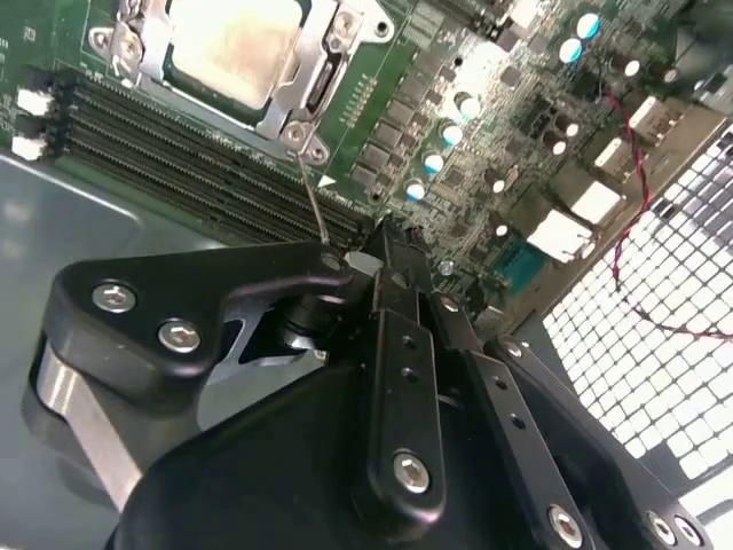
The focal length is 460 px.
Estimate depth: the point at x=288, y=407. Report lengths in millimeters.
About 72 mm from the camera.
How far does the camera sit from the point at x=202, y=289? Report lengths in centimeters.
8.1 cm, roughly.
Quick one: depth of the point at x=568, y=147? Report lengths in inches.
The depth is 7.6 in.
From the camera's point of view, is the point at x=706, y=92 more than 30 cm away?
No.
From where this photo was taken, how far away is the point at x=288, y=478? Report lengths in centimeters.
That's 6.1 cm.
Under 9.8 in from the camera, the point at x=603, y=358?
Yes.
